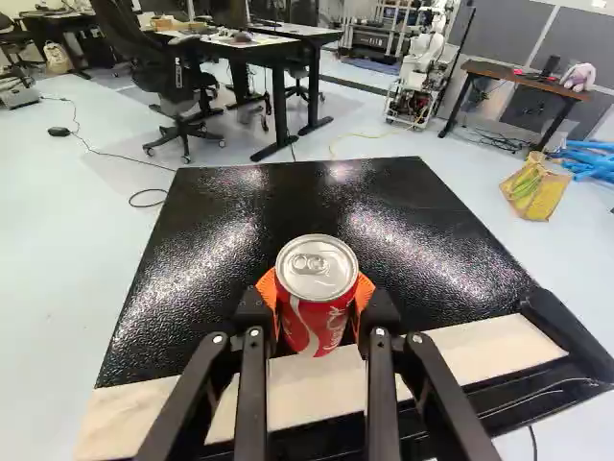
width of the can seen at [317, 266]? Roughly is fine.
5 centimeters
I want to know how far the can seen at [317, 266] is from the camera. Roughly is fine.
15 centimeters
